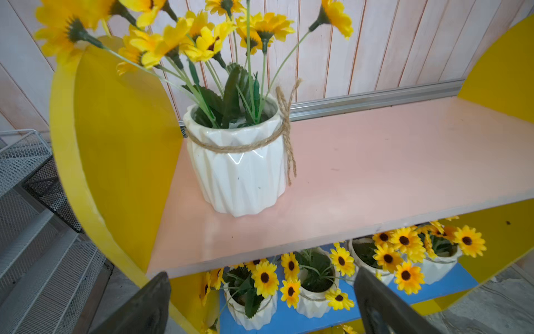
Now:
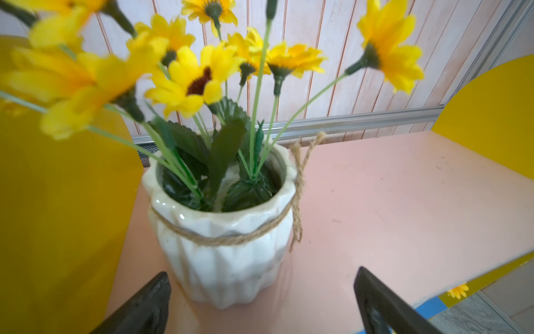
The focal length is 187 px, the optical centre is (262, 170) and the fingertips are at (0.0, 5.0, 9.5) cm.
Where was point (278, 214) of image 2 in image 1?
[268, 135]
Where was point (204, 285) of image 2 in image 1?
[222, 190]
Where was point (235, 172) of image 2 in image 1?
[243, 119]
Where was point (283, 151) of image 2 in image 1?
[276, 98]
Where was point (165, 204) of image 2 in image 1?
[196, 126]
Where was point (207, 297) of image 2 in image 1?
[226, 204]
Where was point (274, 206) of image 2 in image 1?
[263, 125]
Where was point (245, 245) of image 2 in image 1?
[245, 154]
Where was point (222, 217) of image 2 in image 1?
[228, 130]
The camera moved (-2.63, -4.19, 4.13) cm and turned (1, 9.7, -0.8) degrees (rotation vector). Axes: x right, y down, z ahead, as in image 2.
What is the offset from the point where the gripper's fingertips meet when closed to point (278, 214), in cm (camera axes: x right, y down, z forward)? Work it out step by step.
In image 1: (268, 135)
Lens distortion: small, but non-square pixels can throw off triangulation
Depth ≈ 9.0 cm
Right of the camera = (x - centre x) · depth / focal length = (278 - 262) · 9.0 / 187 = 0.8 cm
Down from the camera = (y - centre y) · depth / focal length = (214 - 170) · 9.0 / 187 = 2.1 cm
From the fingertips = (right, down, depth) - fingertips = (0.8, 2.1, 9.0) - (0.0, 5.0, 9.5) = (0.8, -2.9, -0.5) cm
Between the fingers? no
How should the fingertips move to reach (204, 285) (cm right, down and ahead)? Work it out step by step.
In image 1: (222, 190)
Lens distortion: small
Corrected for the turn = (222, 190) rotated by (-1, -9.7, 0.8) degrees = (187, 194)
Disparity in y = 194 - 285 = -91 px
Pixels from centre = 194 - 170 = 24 px
Depth = (focal length · move down - pixels from centre · move ahead) / disparity = (187 · (-4.19) - 24 · 4.13) / (-91) = (-783.53 - 99.12) / (-91) = -882.65 / (-91) = 9.7 cm
Right of the camera ≈ -3.0 cm
Down from the camera ≈ 5.6 cm
From the fingertips = (right, down, depth) - fingertips = (-3.0, 5.6, 9.7) - (0.0, 5.0, 9.5) = (-3.0, 0.6, 0.2) cm
Between the fingers? maybe
